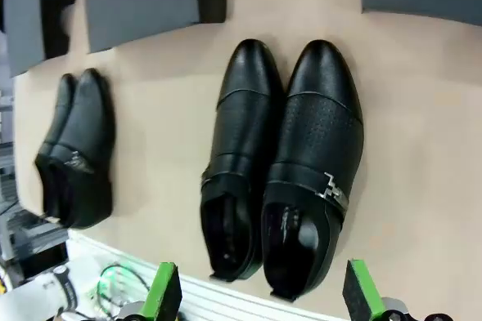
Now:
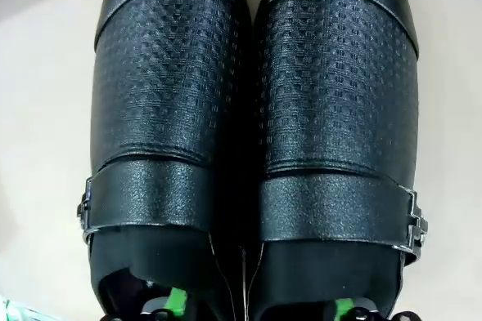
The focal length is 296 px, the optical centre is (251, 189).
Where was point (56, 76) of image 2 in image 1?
[194, 120]
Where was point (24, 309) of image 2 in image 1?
[113, 281]
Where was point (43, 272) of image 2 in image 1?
[157, 230]
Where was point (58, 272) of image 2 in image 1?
[168, 231]
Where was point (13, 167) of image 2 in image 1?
[158, 163]
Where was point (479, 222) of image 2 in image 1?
[427, 227]
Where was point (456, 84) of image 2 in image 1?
[396, 136]
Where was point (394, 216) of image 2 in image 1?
[322, 187]
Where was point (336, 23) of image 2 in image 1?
[310, 111]
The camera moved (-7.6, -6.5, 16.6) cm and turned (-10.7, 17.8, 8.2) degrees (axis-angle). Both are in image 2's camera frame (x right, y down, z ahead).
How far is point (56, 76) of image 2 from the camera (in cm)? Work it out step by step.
Match in image 1: (194, 120)
Lens distortion: too large to triangulate
Estimated depth ≈ 16.0 cm
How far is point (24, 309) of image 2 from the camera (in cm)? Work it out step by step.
Match in image 1: (113, 281)
Lens distortion: too large to triangulate
Estimated depth ≈ 47.4 cm
